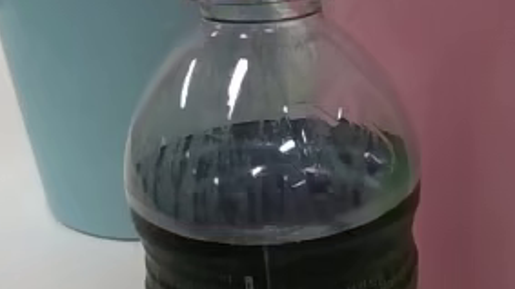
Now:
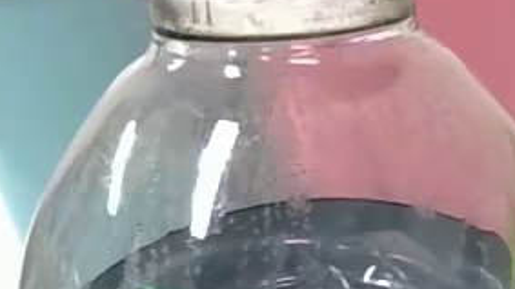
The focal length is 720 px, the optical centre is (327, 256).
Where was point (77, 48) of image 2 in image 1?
out of view
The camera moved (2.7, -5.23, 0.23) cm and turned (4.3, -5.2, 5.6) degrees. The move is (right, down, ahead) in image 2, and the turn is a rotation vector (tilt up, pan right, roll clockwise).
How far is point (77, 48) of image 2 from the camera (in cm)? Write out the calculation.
In image 1: out of view, so can't triangulate
Depth: about 30.3 cm
